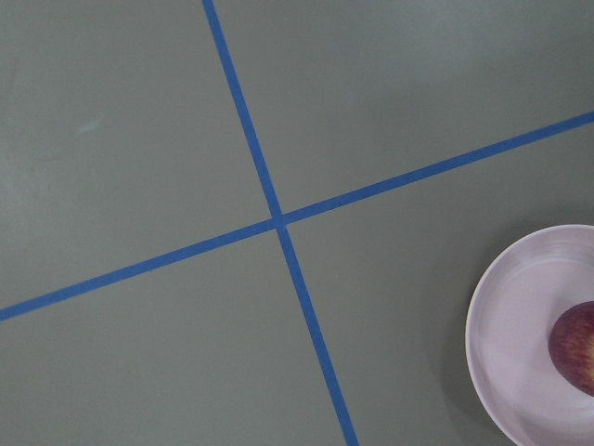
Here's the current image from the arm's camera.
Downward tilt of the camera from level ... 82 degrees
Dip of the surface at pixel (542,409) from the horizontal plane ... 5 degrees
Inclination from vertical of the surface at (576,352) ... 26 degrees
